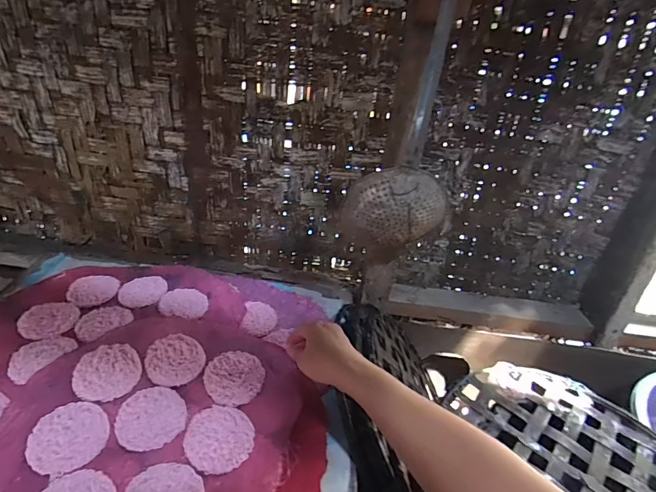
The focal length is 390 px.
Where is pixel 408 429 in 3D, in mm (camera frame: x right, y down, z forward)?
(70, 162, 351)

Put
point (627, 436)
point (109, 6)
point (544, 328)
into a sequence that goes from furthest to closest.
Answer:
point (544, 328) → point (109, 6) → point (627, 436)

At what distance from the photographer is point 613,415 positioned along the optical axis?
1.991 ft

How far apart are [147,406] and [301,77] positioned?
1.955 ft

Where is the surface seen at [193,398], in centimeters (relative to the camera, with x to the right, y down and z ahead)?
(-17.2, 19.2, 48.4)

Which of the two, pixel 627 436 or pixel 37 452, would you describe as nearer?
pixel 37 452

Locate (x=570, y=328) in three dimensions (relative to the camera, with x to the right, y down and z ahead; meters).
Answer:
(0.576, 0.195, 0.970)

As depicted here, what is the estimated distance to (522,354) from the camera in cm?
79.4

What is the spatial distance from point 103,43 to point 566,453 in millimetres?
998

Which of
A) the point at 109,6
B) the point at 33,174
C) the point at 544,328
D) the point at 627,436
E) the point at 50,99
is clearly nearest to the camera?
the point at 627,436

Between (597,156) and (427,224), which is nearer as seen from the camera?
(427,224)

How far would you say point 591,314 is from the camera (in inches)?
36.32

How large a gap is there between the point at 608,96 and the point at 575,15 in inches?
6.22

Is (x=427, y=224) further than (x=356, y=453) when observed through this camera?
Yes

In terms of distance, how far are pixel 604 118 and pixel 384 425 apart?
72.0 cm

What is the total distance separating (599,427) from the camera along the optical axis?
592 mm

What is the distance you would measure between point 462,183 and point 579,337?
1.583 feet

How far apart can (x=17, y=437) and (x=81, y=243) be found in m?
0.630

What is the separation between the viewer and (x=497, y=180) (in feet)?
2.736

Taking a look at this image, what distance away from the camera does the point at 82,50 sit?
69.5 cm

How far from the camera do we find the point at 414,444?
1.134ft

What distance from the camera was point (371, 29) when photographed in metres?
0.680

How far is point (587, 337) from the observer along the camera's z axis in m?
0.953
